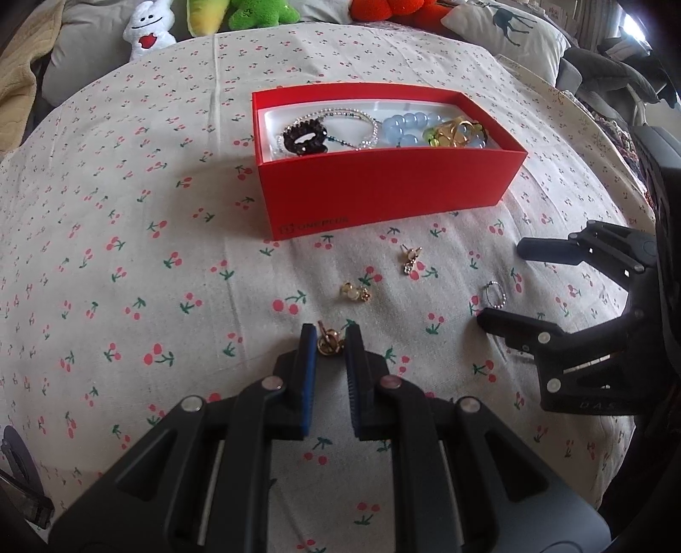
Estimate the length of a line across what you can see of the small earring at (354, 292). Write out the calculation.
Real size ≈ 1.7 cm
Endpoints: (340, 288), (370, 297)
Apparent size = sqrt((370 - 340)^2 + (297 - 288)^2) = 31 px
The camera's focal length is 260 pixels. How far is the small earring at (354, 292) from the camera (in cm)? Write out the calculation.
Depth = focal length * real size / apparent size = 260 * 1.7 / 31 = 14.3 cm
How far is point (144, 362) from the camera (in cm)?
10.6
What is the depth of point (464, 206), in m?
0.170
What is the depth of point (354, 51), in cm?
30.3
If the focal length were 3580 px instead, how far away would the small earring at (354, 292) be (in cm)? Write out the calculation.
Depth = focal length * real size / apparent size = 3580 * 1.7 / 31 = 196.3 cm
